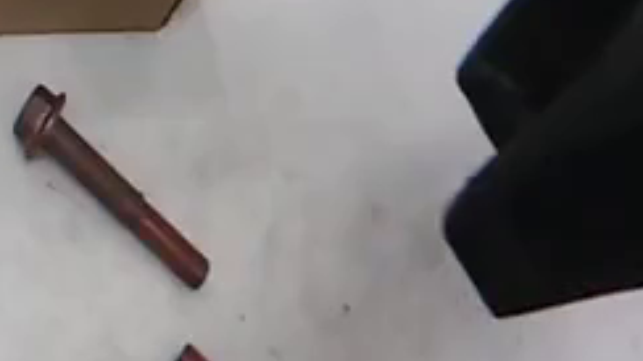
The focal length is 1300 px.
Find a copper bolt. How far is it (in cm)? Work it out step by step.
Location: (43, 133)
Edge pixels: (27, 105), (176, 276)
Apparent size = √((176 − 27)² + (276 − 105)²) = 227 px
Actual size ≈ 5.8 cm
Distance from the camera = focal length × actual size / apparent size = 1300 × 5.8 / 227 = 33.2 cm
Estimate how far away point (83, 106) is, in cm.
35.6
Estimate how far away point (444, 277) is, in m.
0.396
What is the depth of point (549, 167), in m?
0.213
